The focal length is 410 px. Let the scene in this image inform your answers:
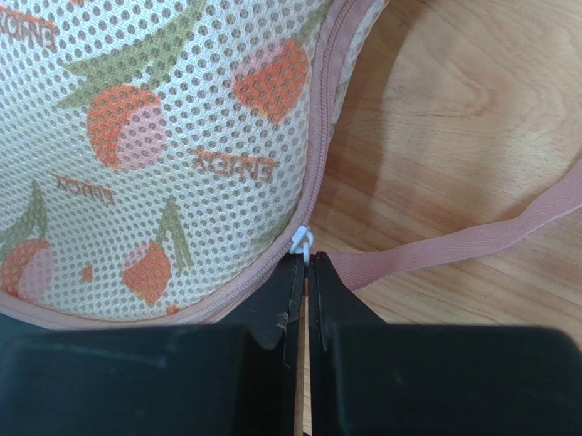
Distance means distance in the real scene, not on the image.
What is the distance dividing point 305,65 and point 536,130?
0.079 m

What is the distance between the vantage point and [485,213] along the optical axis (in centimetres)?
13.7

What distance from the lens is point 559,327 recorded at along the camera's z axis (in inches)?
5.38

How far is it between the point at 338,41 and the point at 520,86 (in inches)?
2.44

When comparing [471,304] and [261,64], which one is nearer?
[261,64]

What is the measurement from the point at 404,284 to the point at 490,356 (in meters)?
0.127

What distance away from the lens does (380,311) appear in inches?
6.39

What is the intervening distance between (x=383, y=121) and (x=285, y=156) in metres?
0.050

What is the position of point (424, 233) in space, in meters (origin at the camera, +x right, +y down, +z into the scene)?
(0.050, 0.006, 0.148)

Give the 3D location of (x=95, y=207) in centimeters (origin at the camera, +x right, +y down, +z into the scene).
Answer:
(-6.3, -0.4, 13.2)

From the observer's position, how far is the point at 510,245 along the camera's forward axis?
0.137 meters

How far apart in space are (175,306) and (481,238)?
4.23 inches

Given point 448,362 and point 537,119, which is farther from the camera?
point 537,119

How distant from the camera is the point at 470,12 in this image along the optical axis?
124 millimetres

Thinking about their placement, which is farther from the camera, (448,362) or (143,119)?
(143,119)

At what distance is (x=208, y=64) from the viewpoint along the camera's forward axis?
0.100m

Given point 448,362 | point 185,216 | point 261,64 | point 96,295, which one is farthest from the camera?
point 96,295

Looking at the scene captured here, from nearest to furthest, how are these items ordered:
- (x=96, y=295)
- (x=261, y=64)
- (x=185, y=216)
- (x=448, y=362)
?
(x=448, y=362), (x=261, y=64), (x=185, y=216), (x=96, y=295)

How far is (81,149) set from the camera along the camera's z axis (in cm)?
12.2

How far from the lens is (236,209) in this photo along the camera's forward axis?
0.387 feet

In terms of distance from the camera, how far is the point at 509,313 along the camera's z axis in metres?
0.142

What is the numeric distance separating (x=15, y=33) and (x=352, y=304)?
4.49 inches

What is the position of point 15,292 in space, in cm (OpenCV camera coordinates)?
(-10.1, 2.7, 15.3)
